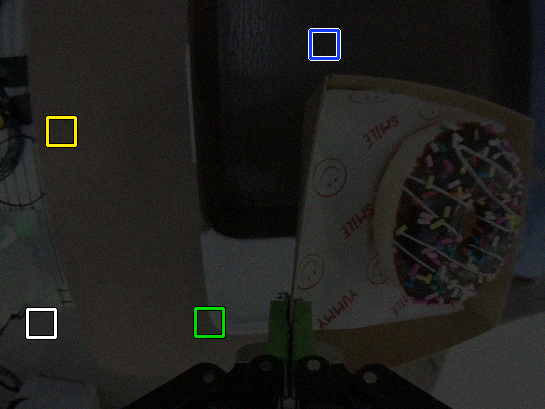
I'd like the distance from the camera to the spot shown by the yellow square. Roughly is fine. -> 45 centimeters.
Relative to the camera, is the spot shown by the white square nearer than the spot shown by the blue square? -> No.
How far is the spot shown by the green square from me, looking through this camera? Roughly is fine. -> 58 centimeters.
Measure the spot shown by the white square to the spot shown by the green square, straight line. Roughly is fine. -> 155 centimeters.
